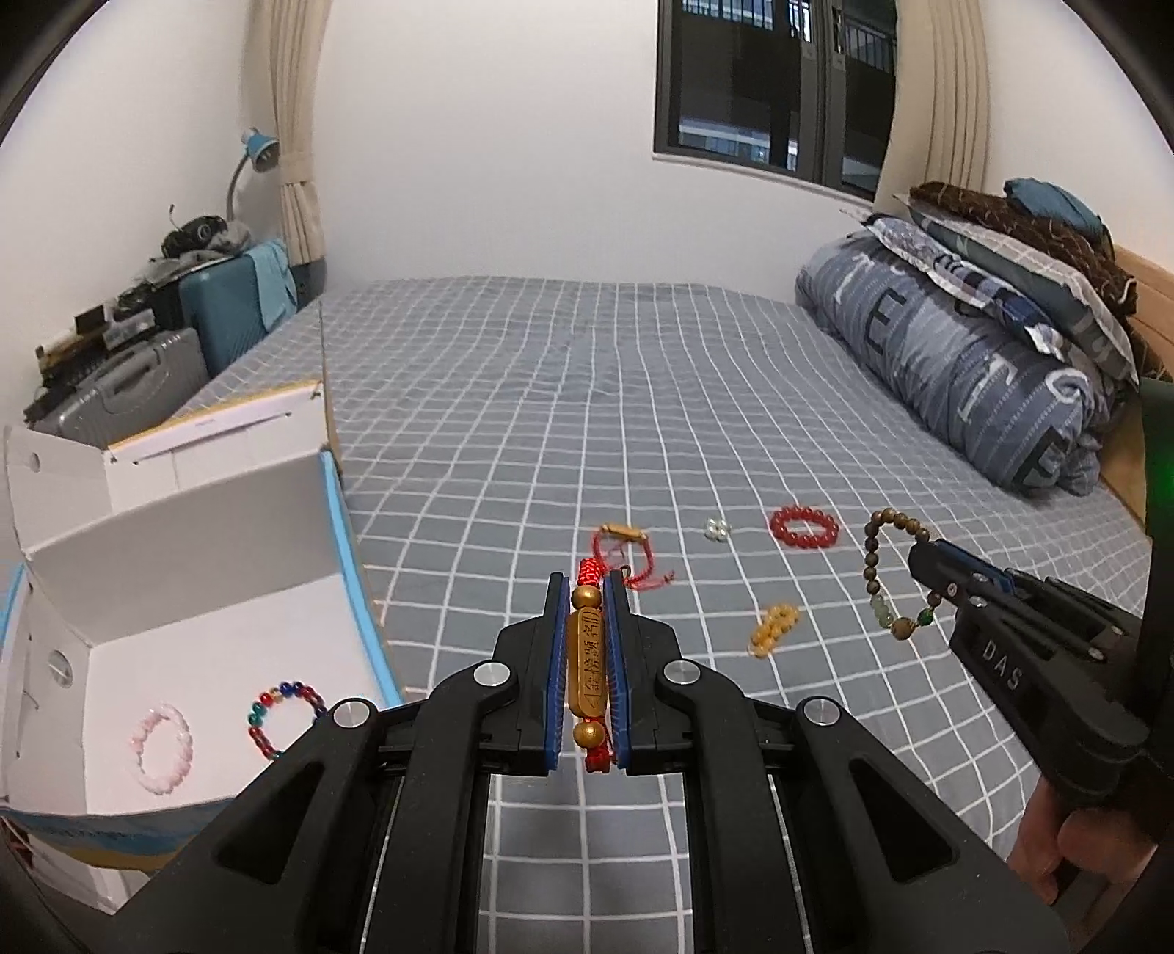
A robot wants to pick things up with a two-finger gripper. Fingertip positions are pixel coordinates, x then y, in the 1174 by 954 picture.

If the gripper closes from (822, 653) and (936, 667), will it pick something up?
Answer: Yes

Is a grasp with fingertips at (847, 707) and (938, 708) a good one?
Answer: No

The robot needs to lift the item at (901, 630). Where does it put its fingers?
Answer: [[868, 639], [900, 685]]

